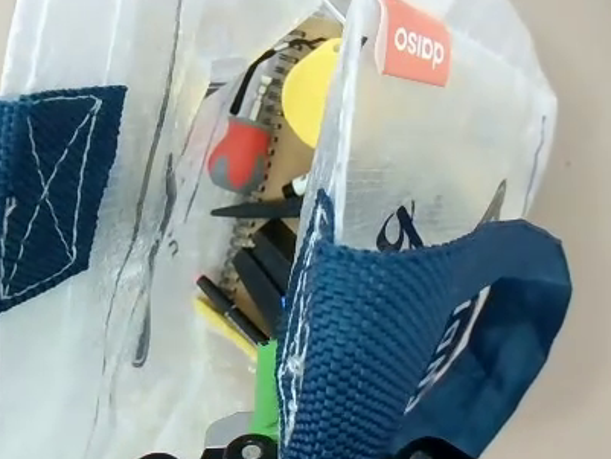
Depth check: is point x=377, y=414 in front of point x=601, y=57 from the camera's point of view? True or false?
True
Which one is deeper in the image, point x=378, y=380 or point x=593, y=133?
Point x=593, y=133
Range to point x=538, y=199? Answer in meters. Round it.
Roughly 0.32 m
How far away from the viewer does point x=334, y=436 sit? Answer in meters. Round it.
Roughly 0.08 m
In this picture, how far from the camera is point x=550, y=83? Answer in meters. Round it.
Roughly 0.30 m
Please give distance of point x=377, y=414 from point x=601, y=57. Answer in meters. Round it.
Roughly 0.29 m
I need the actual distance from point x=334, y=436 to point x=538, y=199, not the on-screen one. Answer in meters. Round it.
Roughly 0.28 m
